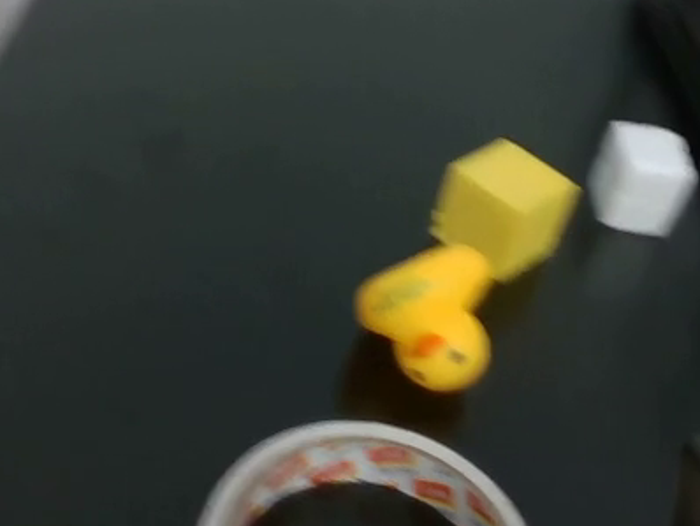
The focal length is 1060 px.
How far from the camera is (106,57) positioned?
0.516 metres

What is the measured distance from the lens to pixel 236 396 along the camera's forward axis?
14.17 inches

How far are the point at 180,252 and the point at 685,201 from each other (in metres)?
0.243

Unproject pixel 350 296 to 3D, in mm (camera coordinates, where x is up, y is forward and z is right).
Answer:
(-13, 410, 0)

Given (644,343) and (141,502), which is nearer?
(141,502)

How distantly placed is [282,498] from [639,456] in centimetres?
12.8

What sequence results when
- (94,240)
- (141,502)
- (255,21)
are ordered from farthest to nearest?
(255,21)
(94,240)
(141,502)

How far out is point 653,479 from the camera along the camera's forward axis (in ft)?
1.191

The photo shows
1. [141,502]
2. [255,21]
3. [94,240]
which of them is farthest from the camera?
[255,21]

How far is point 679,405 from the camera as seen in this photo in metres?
0.394

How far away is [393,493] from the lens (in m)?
0.340

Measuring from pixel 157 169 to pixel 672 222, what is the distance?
233 millimetres

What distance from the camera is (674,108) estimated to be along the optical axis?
576mm

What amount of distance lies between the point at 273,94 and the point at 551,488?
24.9cm

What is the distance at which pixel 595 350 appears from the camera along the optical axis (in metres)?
0.409

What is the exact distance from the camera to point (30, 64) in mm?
498

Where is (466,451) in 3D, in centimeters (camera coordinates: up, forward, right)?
(-6.3, 35.8, 3.9)

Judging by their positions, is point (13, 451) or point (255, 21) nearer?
point (13, 451)

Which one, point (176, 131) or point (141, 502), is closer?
point (141, 502)

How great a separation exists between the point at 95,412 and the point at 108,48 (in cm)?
23.8

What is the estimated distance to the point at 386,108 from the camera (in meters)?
0.524

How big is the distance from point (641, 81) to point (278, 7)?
206 mm

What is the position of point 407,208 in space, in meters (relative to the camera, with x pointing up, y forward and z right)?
(0.024, 0.461, 0.025)
